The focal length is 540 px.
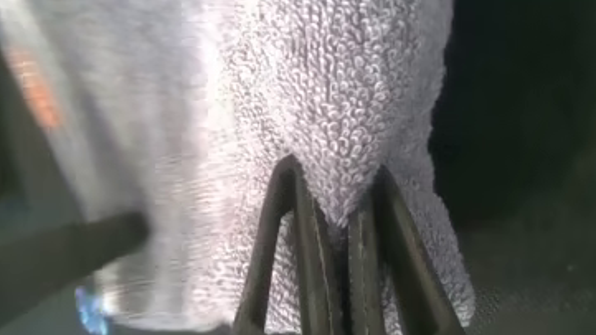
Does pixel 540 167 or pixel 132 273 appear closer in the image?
pixel 540 167

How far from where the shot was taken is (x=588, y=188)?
15.7 centimetres

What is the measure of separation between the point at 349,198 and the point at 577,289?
0.096 metres

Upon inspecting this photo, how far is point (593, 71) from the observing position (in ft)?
0.488

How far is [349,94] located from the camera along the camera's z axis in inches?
4.65

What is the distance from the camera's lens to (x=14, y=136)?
0.948ft

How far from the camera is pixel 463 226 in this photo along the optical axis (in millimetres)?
178

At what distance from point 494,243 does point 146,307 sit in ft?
0.407

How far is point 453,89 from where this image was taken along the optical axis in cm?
16.8

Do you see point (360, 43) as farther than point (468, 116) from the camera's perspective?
No

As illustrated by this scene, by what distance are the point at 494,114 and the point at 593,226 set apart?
0.144ft

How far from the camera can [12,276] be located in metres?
0.165

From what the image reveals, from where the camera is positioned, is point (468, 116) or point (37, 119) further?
point (37, 119)

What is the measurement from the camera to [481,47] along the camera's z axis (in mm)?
161

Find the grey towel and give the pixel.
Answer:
[255,38]

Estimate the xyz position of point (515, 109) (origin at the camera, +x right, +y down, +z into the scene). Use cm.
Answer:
(6.4, -1.7, 16.0)

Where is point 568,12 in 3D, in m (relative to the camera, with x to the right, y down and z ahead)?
(0.073, -0.042, 0.148)

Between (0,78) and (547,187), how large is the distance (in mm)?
266
